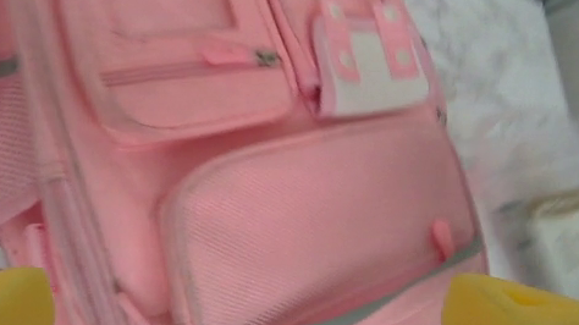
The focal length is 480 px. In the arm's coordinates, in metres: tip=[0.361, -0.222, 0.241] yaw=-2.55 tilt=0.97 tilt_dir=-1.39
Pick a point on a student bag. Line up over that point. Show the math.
Student bag: pixel (221, 138)
Going straight down, the gripper lands at: (88, 307)
Offset right in the image ≈ 0.053 m
Offset up in the image ≈ 0.085 m
Image right, in the arm's axes = (cos(yaw), sin(yaw)) = (cos(-2.55), sin(-2.55)) = (-0.830, -0.558)
Image up, in the arm's axes = (-sin(yaw), cos(yaw)) = (0.558, -0.830)
Move = offset right · image right + offset up · image up = 0.053 · (-0.830, -0.558) + 0.085 · (0.558, -0.830) = (0.003, -0.100) m
New position = tip + move = (0.361, -0.222) + (0.003, -0.100) = (0.364, -0.322) m
Length of the move = √(0.003² + (-0.100)²) = 0.100 m
Lined up before moving (within 0.02 m)? 0.100 ≥ 0.02, so no
